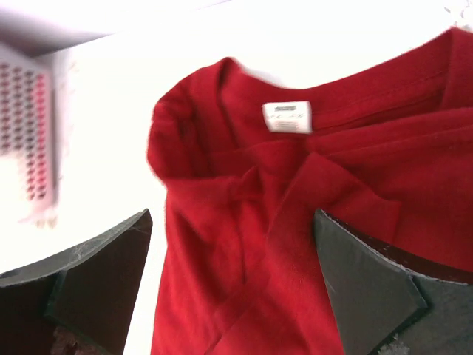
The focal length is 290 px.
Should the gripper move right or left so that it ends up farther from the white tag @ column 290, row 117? left
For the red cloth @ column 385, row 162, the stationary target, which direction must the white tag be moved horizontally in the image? right
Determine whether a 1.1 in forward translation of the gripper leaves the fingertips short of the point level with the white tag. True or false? true
